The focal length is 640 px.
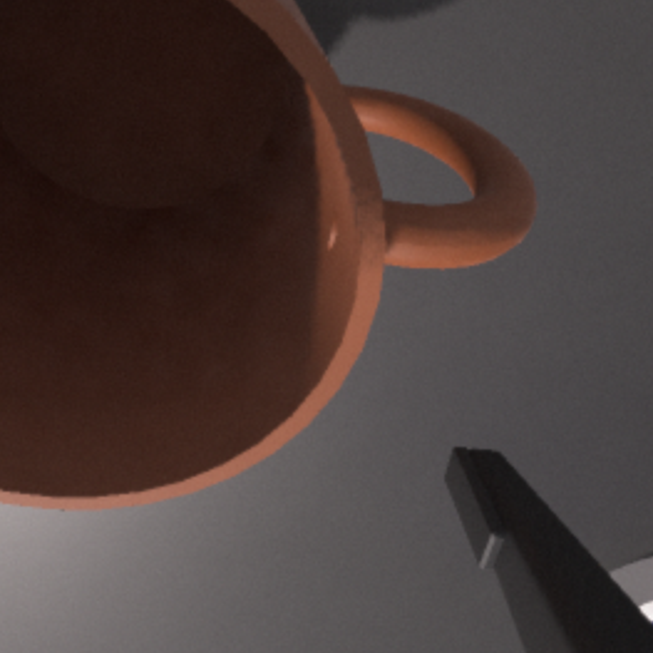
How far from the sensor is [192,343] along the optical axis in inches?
5.04

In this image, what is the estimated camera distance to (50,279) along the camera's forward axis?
14.3 centimetres

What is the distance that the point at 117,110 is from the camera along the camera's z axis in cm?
16.5

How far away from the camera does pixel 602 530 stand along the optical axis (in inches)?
12.05

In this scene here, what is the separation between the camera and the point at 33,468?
0.103 m

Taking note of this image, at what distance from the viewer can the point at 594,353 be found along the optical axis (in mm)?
246

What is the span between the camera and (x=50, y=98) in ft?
0.523

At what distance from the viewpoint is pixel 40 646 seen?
32.2cm
